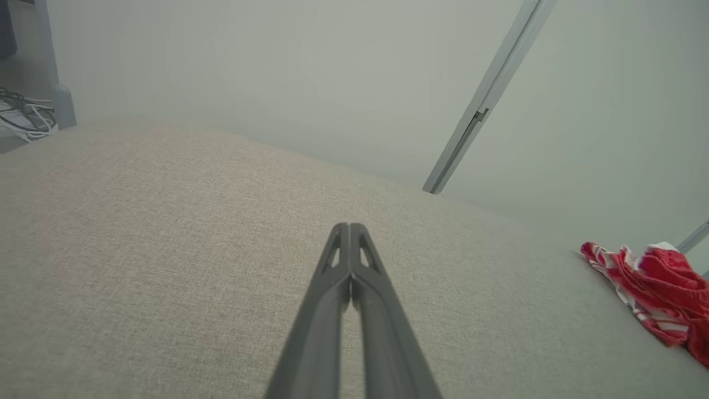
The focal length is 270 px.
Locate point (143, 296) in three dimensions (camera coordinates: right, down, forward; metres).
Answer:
(-0.131, 0.064, 0.167)

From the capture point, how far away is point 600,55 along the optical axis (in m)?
0.62

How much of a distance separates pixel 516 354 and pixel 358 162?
565 millimetres

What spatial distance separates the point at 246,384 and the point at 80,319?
0.331 ft

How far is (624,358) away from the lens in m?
0.27

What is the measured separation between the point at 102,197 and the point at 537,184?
945mm

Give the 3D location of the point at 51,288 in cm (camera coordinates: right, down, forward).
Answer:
(-17.9, 5.6, 15.3)

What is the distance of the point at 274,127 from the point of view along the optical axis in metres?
0.67

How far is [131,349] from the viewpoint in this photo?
0.14 metres

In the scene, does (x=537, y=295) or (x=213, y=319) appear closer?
(x=213, y=319)

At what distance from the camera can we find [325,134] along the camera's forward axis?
68.5 cm

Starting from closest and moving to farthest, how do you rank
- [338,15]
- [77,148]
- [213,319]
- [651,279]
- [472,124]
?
[213,319]
[77,148]
[651,279]
[338,15]
[472,124]

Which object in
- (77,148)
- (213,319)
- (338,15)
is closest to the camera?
(213,319)

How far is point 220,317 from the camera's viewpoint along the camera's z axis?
172 mm

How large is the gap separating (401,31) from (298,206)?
1.583ft

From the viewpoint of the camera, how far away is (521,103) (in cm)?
67.8

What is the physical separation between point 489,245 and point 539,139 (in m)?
0.53

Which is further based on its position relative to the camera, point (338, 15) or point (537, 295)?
point (338, 15)

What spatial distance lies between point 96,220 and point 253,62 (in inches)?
19.28

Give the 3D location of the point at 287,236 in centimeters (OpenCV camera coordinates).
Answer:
(-6.0, 3.9, 25.0)

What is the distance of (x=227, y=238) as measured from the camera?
226 mm

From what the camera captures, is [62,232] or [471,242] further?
[471,242]

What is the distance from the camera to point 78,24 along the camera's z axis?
514 mm
